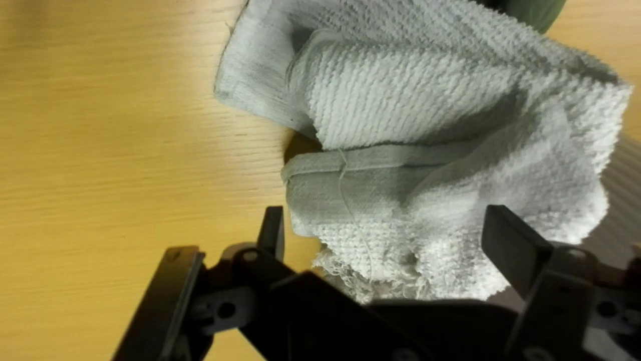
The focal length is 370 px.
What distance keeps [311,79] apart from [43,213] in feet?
0.84

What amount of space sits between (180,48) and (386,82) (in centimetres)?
13.6

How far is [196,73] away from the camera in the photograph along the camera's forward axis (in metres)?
0.24

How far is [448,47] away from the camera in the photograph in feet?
0.58

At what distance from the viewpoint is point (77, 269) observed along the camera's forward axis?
0.34m

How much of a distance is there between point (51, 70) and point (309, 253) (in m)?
0.24

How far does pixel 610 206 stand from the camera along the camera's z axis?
0.735 feet

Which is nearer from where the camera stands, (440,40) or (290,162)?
(440,40)

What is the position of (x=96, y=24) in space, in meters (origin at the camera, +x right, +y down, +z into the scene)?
(-0.134, -0.094, 0.220)

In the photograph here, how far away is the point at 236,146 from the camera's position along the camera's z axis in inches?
10.84

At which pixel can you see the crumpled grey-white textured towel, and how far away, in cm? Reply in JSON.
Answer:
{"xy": [411, 100], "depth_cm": 18.5}

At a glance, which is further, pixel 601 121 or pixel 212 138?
pixel 212 138

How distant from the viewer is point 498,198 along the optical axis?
0.17 metres

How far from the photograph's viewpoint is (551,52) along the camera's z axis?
0.16 meters

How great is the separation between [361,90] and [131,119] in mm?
168

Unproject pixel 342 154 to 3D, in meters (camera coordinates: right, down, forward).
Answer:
(0.013, -0.015, 0.210)

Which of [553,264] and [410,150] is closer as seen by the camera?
[553,264]

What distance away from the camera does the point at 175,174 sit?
0.937 feet
